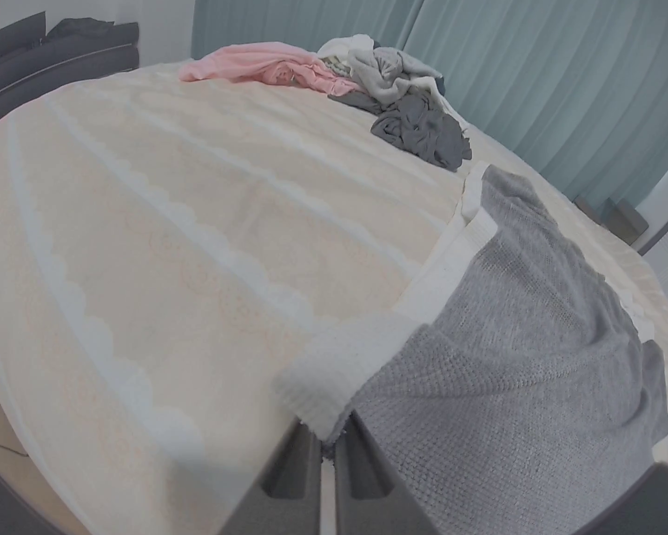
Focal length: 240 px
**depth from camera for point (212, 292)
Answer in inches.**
4.3 in.

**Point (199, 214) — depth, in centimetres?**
13.6 cm.

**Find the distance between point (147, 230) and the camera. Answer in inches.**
4.6 in.

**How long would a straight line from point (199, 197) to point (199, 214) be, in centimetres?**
1.8 cm.

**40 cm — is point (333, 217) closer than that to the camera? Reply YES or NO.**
YES.

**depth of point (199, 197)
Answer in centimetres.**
14.6 cm.

